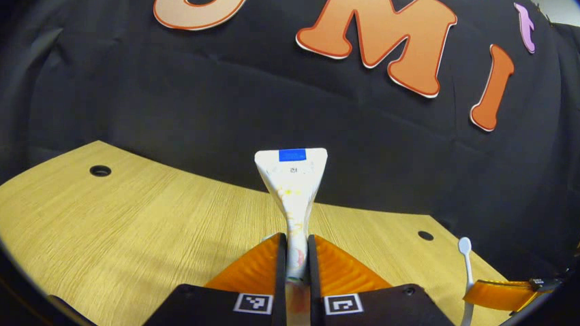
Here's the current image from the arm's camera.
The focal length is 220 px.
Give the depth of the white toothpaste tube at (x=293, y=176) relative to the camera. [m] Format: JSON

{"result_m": 0.144}

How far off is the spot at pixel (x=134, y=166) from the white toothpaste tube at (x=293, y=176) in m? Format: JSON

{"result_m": 0.515}

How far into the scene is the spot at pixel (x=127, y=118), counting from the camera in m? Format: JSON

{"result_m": 0.475}

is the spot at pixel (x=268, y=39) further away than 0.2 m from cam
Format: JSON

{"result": true}

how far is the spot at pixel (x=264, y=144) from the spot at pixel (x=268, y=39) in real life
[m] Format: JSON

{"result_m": 0.278}

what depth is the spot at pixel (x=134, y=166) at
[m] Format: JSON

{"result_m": 0.463}

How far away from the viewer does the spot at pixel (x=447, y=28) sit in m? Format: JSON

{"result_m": 0.344}

